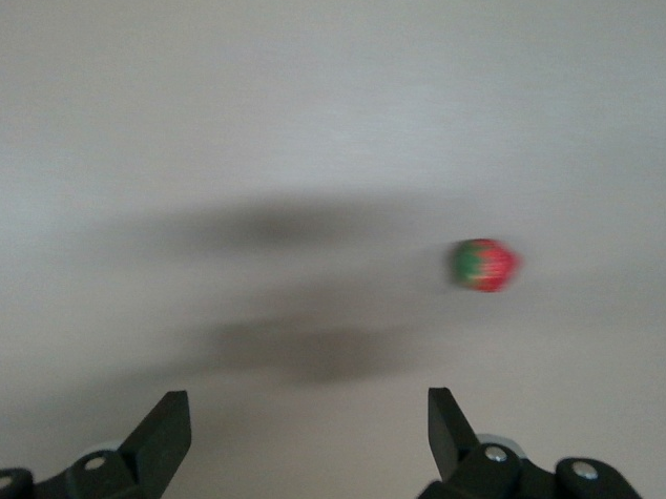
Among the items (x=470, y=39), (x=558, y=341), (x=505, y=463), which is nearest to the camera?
(x=505, y=463)

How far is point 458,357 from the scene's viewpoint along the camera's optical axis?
10.34 inches

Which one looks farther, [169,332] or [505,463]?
[169,332]

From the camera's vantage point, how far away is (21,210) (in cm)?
25.2

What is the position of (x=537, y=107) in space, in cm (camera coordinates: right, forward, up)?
(12.1, 23.8, 8.4)

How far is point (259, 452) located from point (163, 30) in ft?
0.89

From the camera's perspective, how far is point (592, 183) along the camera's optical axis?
0.804ft

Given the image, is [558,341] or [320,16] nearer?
[320,16]

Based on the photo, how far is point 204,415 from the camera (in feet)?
0.89

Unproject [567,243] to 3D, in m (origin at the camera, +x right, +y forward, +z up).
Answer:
(0.146, 0.251, 0.004)

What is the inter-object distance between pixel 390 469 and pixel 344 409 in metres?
0.05

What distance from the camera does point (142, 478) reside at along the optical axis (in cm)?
11.4

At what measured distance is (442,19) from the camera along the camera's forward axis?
0.23 m

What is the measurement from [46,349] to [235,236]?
0.15 metres

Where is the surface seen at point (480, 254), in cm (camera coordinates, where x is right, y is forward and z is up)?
(8.8, 24.1, -0.3)

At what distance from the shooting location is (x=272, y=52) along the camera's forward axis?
23.6cm

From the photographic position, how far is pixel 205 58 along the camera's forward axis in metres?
0.24

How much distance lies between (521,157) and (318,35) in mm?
140

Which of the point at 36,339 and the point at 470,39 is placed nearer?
the point at 470,39

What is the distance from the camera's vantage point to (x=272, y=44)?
0.23 metres

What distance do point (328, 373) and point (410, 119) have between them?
6.62 inches

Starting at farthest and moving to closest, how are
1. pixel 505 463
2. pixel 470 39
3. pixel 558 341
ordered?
pixel 558 341
pixel 470 39
pixel 505 463

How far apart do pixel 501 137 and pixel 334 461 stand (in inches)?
9.27
